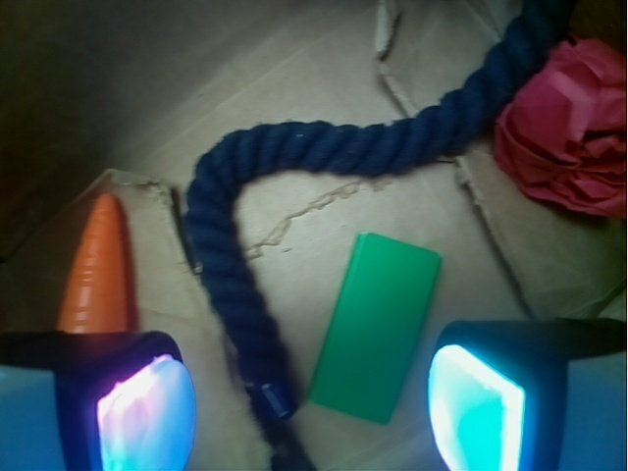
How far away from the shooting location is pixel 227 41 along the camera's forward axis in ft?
0.440

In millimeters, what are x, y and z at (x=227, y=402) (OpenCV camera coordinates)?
(-28, 65, 127)

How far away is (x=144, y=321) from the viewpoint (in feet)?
0.439

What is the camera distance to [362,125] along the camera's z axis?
0.426 feet

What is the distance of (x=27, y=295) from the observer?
5.61 inches

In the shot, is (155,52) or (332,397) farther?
(155,52)

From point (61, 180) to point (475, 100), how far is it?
0.168 m

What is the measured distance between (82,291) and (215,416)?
0.071 m

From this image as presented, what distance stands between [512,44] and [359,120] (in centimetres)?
5.7

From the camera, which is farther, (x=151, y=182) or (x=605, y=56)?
(x=151, y=182)

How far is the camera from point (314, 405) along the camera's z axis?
0.408 feet

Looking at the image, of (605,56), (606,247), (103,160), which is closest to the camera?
(605,56)

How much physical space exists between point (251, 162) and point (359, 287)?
60mm

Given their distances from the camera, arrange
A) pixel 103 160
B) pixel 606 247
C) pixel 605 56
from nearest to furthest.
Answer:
pixel 605 56 < pixel 606 247 < pixel 103 160

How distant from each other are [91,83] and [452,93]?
137 mm

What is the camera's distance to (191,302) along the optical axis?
5.16 inches

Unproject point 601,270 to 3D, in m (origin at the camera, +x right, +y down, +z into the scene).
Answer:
(0.114, 0.011, 0.112)

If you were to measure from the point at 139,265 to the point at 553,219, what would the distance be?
164 millimetres

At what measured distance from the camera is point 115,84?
0.423 feet

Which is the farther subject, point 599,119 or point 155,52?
point 155,52

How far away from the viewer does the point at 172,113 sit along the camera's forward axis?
0.139 m

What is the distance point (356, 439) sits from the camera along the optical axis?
122 millimetres

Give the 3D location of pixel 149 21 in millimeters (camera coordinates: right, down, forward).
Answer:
(-59, -86, 120)
